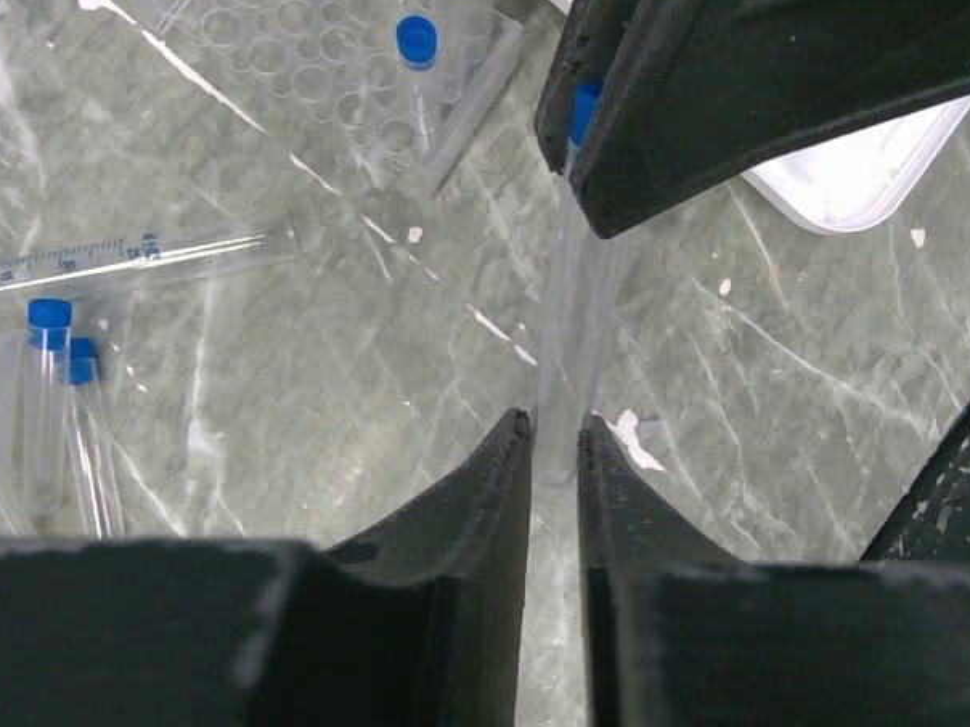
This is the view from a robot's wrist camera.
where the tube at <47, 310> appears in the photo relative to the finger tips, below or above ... Above.
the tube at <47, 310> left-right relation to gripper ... Left.
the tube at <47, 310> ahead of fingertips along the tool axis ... 82 mm.
